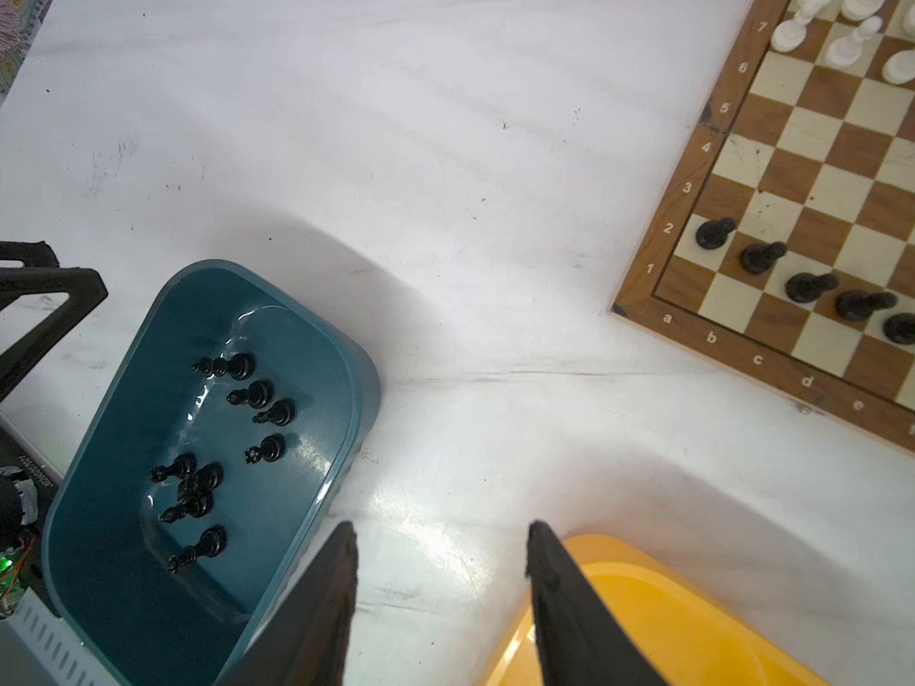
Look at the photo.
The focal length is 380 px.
To approach the teal oblong plastic tray at pixel (168, 630), should a gripper at the image's centre head right or left in the picture? -> Left.
Hit the white pawn at pixel (843, 51) from its left side, as seen in the image: would it move toward the picture's middle? -> No.
Were the white pawn at pixel (843, 51) moved across to the gripper's other side, would it appear left of the gripper in the image? -> Yes.
